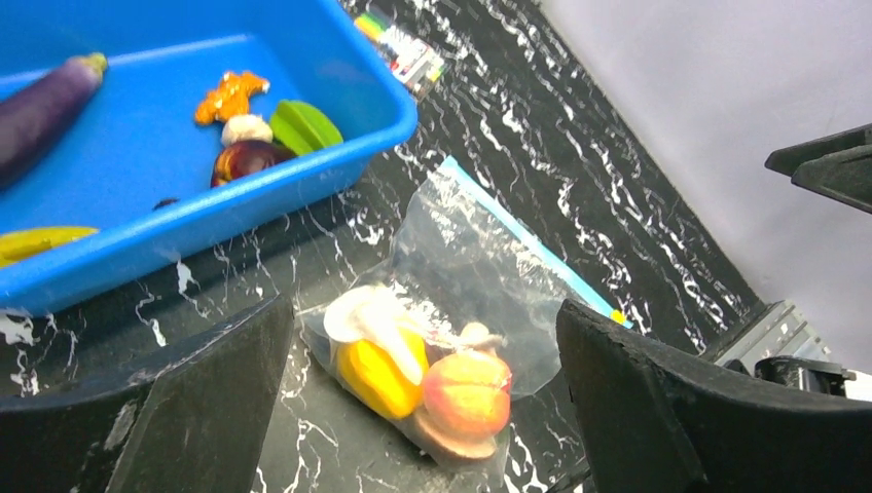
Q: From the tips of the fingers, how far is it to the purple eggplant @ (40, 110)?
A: 0.437m
